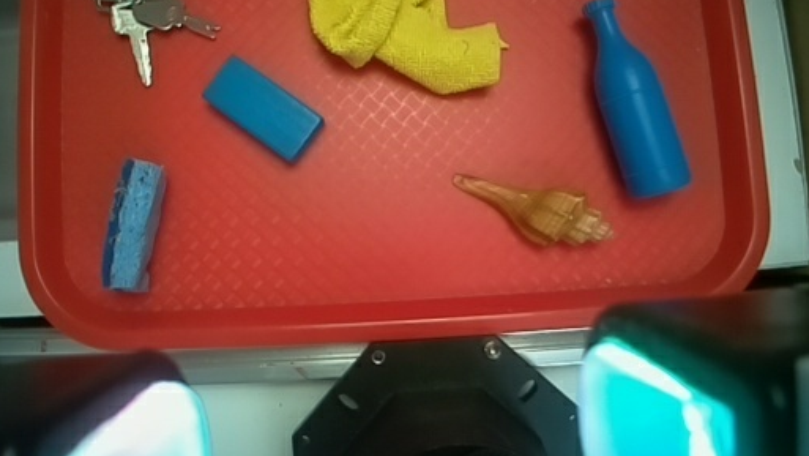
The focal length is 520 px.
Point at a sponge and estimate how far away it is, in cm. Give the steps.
Location: (134, 215)
Edges: (122, 291), (144, 162)
Span in the image = √((144 - 122)² + (291 - 162)²) = 131 px
Real span ≈ 6.7 cm
Distance = focal length × real span / span in the image = 520 × 6.7 / 131 = 26.6 cm
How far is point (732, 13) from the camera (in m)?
0.295
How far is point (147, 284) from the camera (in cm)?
27.6
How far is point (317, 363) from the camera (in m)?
0.286
